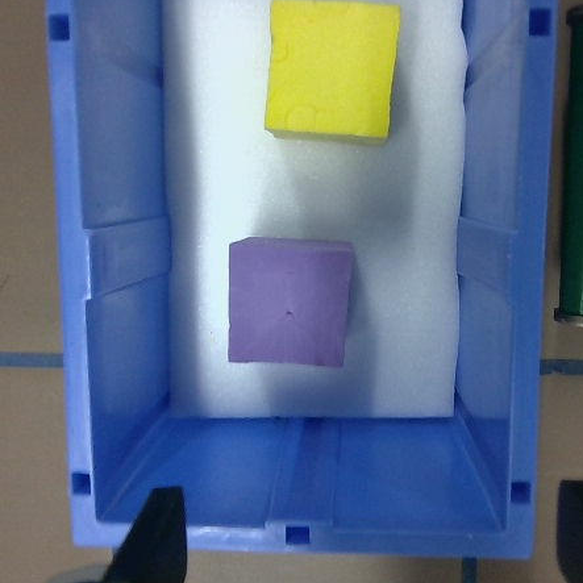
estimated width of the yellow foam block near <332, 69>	2.3 in
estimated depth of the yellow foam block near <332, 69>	11.1 in
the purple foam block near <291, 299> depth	11.6 in
